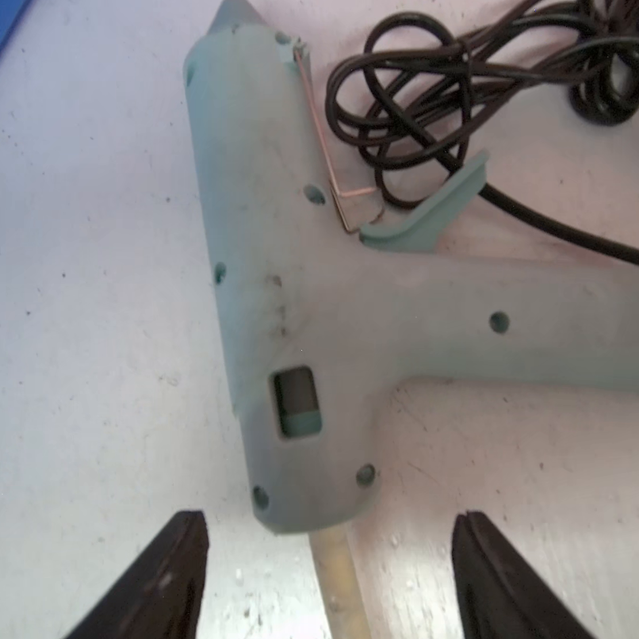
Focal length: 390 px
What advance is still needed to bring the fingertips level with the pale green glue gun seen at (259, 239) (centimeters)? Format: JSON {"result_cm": 4.5}
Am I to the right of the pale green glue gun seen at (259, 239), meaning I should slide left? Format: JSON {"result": true}
